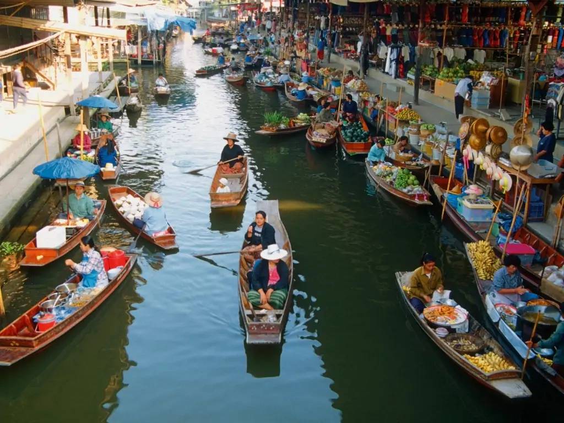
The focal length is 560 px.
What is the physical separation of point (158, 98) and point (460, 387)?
23698 mm

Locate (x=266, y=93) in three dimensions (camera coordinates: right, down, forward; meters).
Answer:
(-0.85, -6.62, 31.52)

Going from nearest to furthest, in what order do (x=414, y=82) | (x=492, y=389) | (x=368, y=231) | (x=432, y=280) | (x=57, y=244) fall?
(x=492, y=389) → (x=432, y=280) → (x=57, y=244) → (x=368, y=231) → (x=414, y=82)

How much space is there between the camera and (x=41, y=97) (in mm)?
22406

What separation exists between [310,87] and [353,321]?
807 inches

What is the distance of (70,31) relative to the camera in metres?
19.2

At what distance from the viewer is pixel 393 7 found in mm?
25781

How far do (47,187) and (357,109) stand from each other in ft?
37.1

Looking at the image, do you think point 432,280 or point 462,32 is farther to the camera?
point 462,32

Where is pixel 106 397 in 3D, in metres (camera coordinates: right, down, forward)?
(-2.42, 2.55, 7.73)

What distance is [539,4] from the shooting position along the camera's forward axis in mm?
13328

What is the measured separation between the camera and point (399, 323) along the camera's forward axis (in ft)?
31.5

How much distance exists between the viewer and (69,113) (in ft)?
71.5

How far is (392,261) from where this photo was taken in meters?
11.9

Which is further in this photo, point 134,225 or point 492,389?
point 134,225

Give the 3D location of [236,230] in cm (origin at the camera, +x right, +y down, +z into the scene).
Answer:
(-108, 45, 1335)

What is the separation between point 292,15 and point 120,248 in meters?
34.3

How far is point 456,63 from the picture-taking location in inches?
808

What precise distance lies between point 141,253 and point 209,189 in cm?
454

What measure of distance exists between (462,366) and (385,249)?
16.0 ft

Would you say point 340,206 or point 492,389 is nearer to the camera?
point 492,389

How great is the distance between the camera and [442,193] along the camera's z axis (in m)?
13.8

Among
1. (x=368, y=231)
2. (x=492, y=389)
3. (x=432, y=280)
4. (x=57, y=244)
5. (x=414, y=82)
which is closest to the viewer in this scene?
(x=492, y=389)
